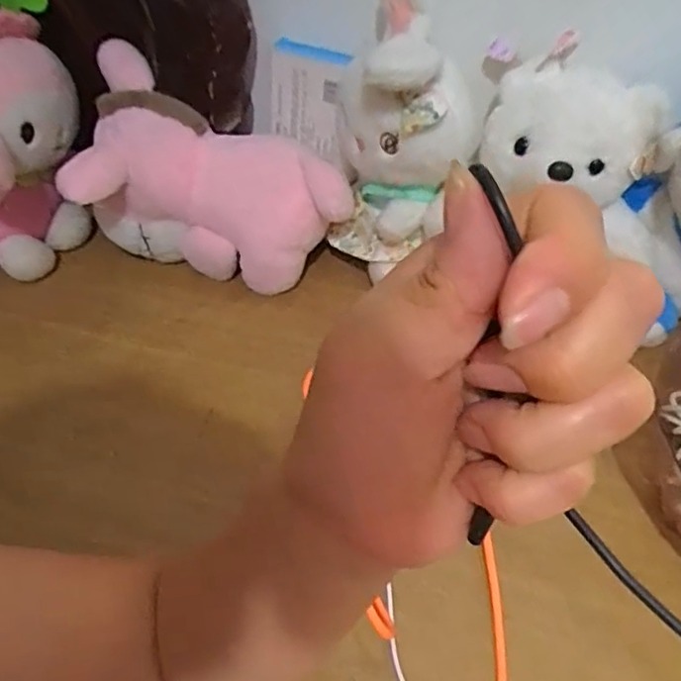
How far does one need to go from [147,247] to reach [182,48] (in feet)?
0.586

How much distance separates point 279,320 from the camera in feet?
1.851

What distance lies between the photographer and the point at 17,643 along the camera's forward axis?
262 millimetres

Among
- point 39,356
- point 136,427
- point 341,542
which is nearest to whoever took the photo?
point 341,542

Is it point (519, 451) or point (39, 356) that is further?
point (39, 356)

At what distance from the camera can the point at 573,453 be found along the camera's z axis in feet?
0.504

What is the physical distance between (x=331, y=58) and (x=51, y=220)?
12.26 inches

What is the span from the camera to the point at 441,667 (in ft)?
1.244

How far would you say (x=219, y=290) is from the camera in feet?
1.958

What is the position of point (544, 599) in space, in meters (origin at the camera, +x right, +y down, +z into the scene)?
(0.134, 0.170, 0.406)

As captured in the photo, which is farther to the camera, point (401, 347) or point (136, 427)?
point (136, 427)

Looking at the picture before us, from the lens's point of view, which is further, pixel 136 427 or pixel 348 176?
pixel 348 176

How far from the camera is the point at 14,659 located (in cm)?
26.0

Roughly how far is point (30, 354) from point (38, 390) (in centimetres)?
4.2

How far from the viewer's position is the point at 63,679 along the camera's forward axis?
26.7 centimetres

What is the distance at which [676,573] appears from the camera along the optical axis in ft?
1.370

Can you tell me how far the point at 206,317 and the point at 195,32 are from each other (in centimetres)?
23.9

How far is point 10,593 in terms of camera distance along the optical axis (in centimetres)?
27.2

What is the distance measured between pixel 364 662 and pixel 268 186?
1.218ft

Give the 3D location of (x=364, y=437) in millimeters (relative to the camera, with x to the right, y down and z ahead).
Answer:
(6, 25, 159)

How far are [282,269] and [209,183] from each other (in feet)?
0.322

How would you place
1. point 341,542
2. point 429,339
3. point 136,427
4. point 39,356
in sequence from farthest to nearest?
point 39,356
point 136,427
point 341,542
point 429,339

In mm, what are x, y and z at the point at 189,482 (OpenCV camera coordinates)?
(-112, 105, 458)
